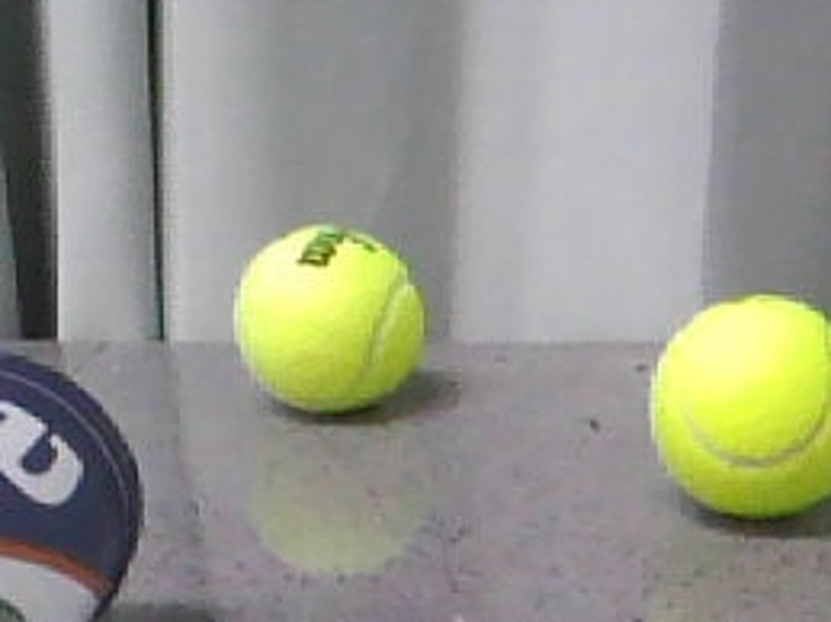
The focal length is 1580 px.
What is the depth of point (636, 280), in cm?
67.9
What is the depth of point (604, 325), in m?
0.69
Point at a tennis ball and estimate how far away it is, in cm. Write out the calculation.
Position in the image: (758, 402)
Endpoints: (762, 296), (762, 517)
Span in the image = 517 - 296 = 221 px
Actual span ~ 6.6 cm
Distance from the camera = focal length * actual span / span in the image = 1580 * 6.6 / 221 = 47.2 cm
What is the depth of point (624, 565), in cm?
44.5
